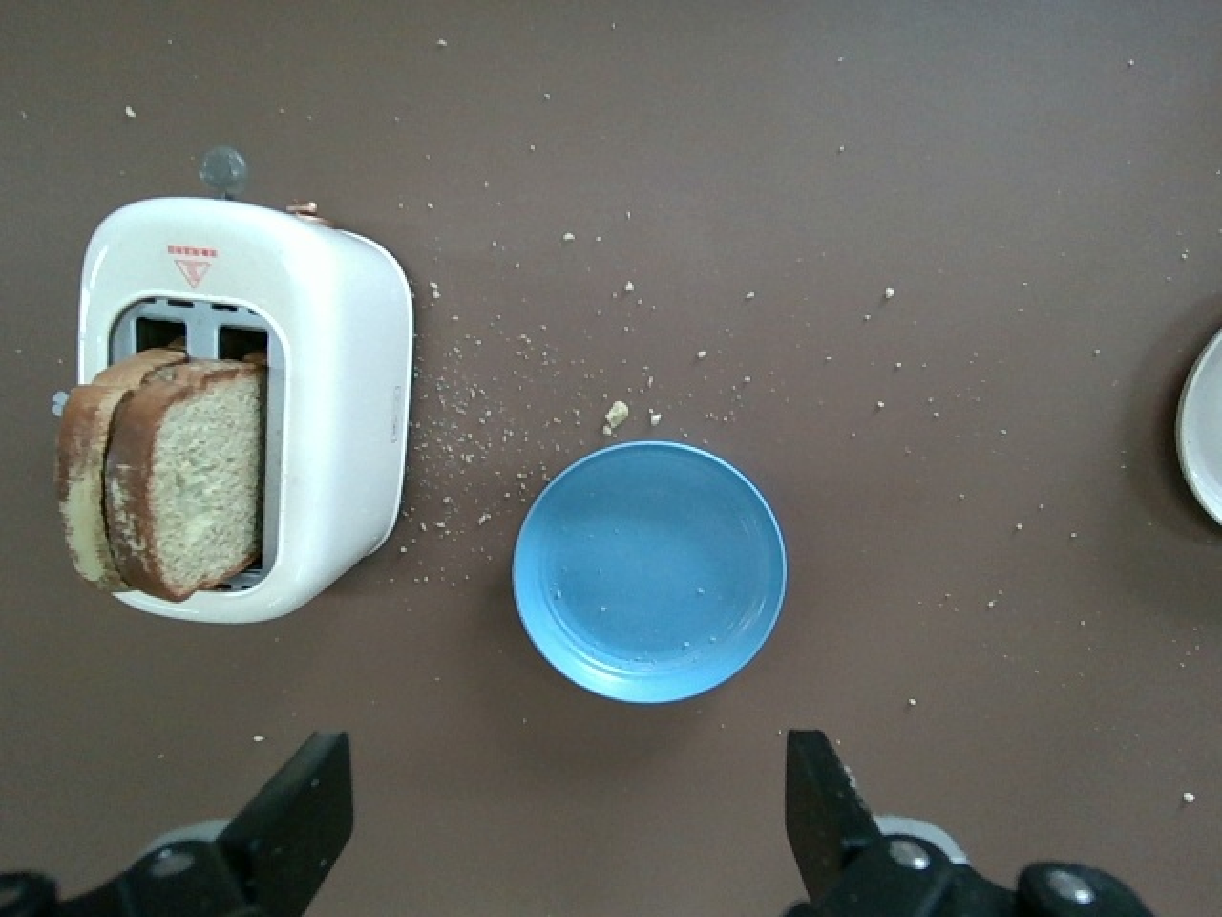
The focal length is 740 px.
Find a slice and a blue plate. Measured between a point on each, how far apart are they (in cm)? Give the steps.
Slice: pixel (184, 459), depth ≈ 33.0 cm
Blue plate: pixel (652, 549), depth ≈ 55.3 cm
Offset across the image ≈ 23.0 cm
Depth offset = 55.3 - 33.0 = 22.3 cm
Total distance = sqrt(offset across the image^2 + depth offset^2) = sqrt(23.0^2 + 22.3^2) = 32.0 cm
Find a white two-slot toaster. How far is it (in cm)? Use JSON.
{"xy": [235, 277], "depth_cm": 36.3}
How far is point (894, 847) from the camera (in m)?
0.106
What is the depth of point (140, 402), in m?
0.315
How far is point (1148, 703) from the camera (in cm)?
58.6
